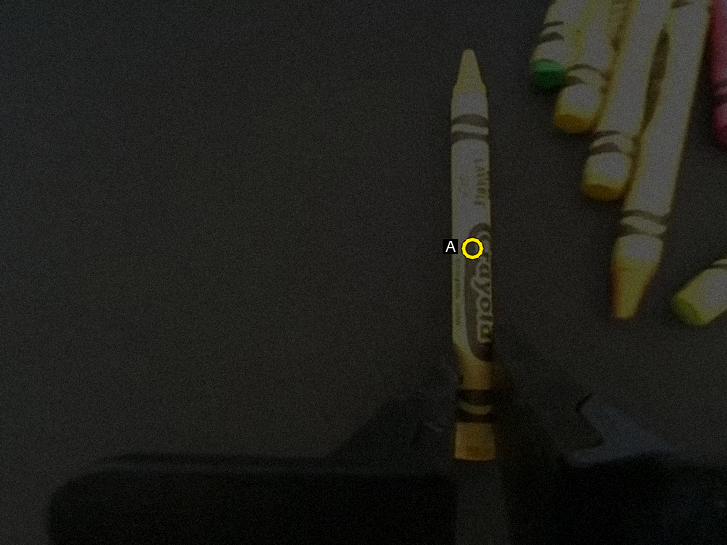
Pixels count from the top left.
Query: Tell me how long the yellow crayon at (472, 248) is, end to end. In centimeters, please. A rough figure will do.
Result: 9 centimetres.
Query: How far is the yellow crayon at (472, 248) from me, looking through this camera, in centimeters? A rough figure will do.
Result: 11 centimetres.
